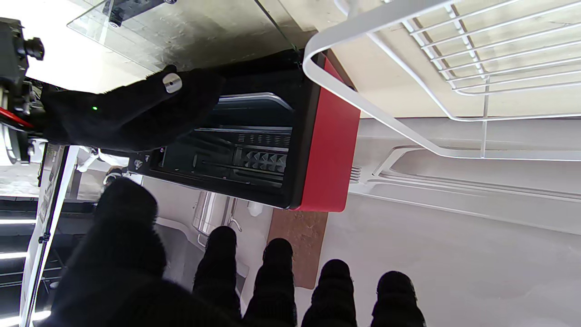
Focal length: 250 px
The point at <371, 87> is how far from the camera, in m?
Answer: about 0.371 meters
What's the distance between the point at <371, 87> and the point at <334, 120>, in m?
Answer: about 0.118 meters
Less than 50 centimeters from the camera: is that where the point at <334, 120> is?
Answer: yes
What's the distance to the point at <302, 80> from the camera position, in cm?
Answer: about 25.8 centimeters
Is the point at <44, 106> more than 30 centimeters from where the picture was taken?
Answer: no
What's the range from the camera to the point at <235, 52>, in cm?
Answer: about 34.0 centimeters
